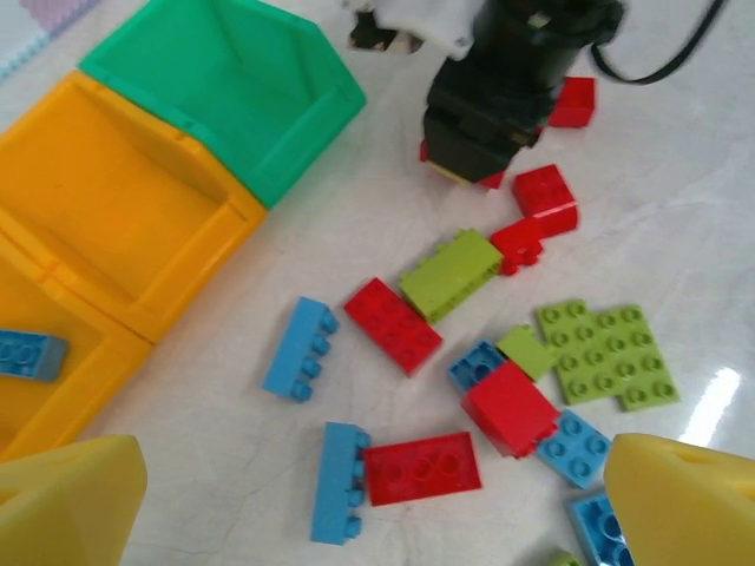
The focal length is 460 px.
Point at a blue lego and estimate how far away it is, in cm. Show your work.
Position in the image: (575, 451)
Endpoints: (558, 472), (592, 427)
Size in pixels = sqrt((592 - 558)^2 + (472 - 427)^2) = 56 px
Real size: about 3.3 cm
Distance = focal length * real size / size in pixels = 460 * 3.3 / 56 = 27.1 cm
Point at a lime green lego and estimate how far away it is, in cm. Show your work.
Position in the image: (467, 262)
Endpoints: (413, 304), (489, 243)
Size in pixels = sqrt((489 - 413)^2 + (304 - 243)^2) = 97 px
Real size: about 6.5 cm
Distance = focal length * real size / size in pixels = 460 * 6.5 / 97 = 30.8 cm
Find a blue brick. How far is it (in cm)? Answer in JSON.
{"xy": [336, 525], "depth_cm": 25.2}
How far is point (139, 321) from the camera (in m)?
0.30
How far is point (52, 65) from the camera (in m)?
0.47
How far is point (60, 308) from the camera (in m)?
0.36
